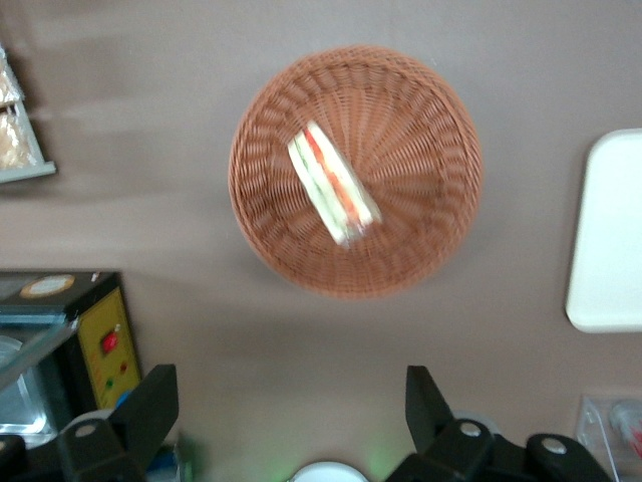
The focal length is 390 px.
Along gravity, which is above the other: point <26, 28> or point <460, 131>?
It's point <460, 131>.
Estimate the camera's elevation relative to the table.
The camera is at 508 millimetres.
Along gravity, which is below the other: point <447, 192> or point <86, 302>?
Point <447, 192> is lower.
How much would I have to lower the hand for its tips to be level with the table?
I'd estimate 372 millimetres.
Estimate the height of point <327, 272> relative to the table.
Its height is 32 millimetres.
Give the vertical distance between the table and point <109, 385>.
Its height is 86 millimetres.
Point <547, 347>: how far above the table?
It's 0 millimetres up.
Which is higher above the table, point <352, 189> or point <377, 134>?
Point <352, 189> is higher.
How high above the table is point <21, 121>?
Its height is 32 millimetres.
